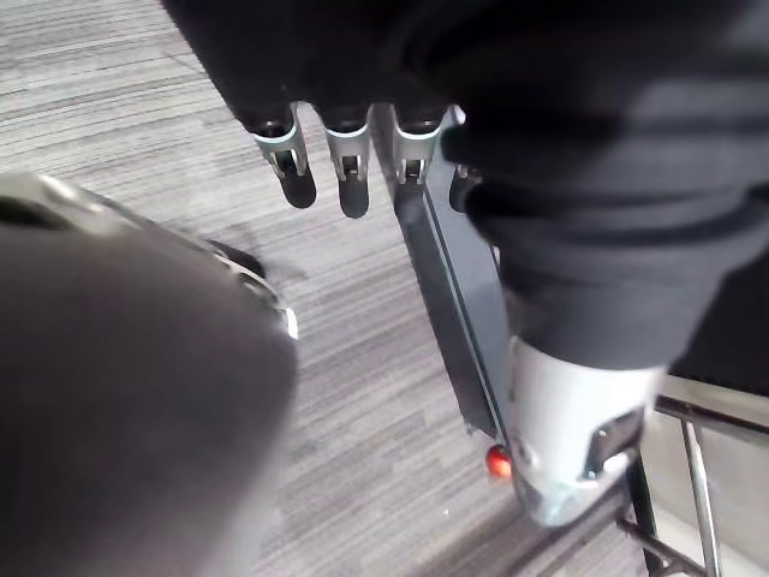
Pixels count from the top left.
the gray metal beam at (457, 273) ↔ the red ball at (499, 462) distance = 399 mm
